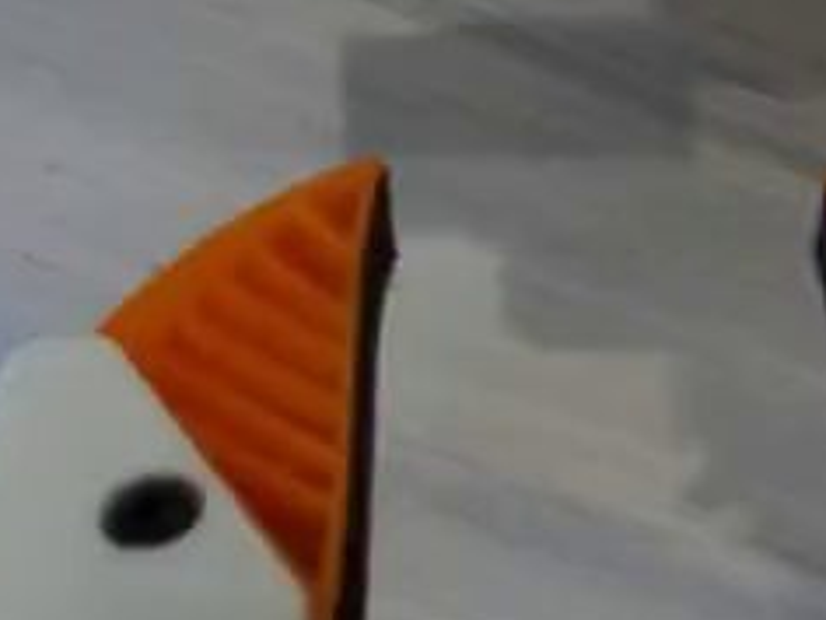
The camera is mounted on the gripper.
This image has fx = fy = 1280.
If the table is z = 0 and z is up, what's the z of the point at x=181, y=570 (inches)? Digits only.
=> 6.7
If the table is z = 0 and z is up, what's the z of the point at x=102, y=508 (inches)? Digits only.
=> 6.4
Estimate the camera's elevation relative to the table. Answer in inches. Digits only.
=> 9.2
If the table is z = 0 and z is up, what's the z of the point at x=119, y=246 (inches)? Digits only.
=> 0.0
